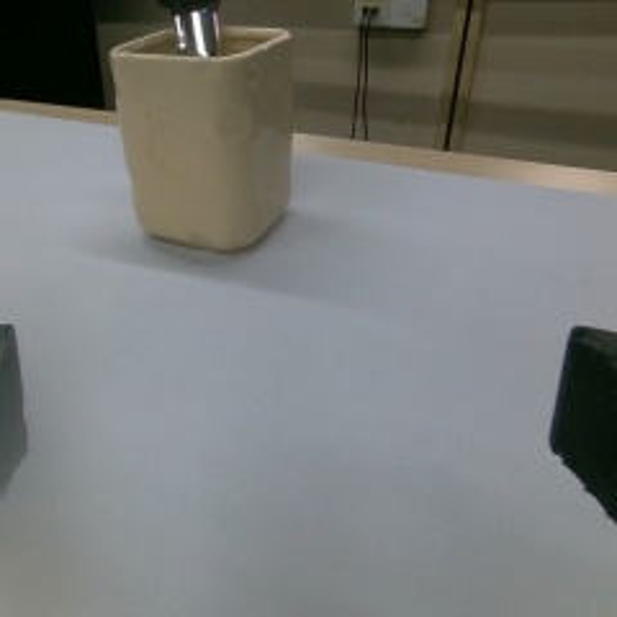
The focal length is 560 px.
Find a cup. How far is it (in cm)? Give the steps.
Pixel: (206, 137)
Endpoints: (201, 58), (209, 248)
Apparent span = sqrt((209 - 201)**2 + (248 - 58)**2) = 190 px
Real span ~ 10.3 cm
Distance = focal length * real span / apparent span = 560 * 10.3 / 190 = 30.4 cm
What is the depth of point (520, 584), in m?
0.16
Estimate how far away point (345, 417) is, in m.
0.22
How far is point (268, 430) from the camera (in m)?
0.22
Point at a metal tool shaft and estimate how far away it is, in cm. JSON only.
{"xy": [196, 26], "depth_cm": 31.7}
